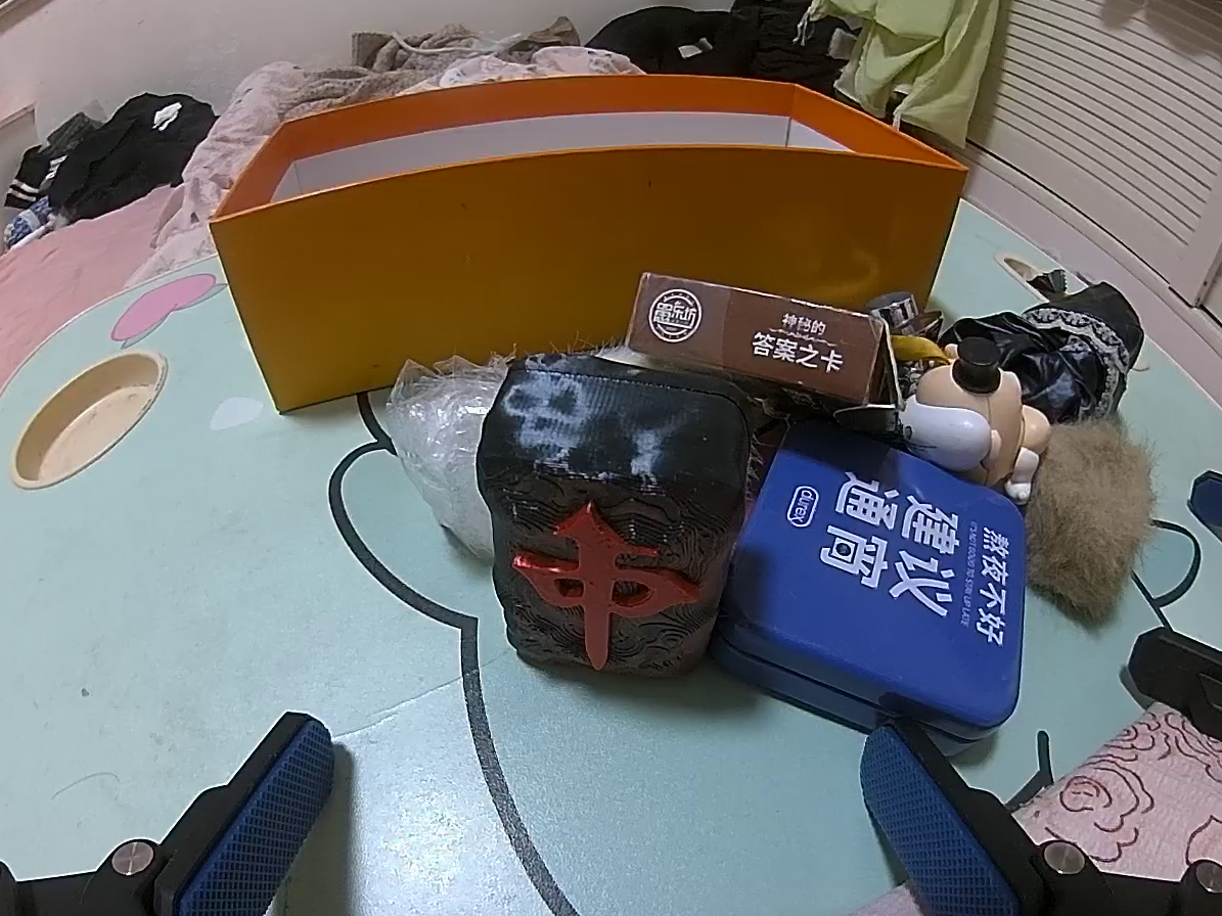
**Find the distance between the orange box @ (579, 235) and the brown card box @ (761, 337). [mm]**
64 mm

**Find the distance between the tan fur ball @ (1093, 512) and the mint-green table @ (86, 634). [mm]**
251 mm

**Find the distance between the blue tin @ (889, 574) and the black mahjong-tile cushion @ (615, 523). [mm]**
60 mm

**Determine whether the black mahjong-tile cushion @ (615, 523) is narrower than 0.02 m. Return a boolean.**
false

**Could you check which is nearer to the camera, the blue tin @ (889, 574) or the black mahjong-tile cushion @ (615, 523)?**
the black mahjong-tile cushion

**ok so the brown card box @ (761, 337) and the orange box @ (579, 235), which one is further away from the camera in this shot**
the orange box

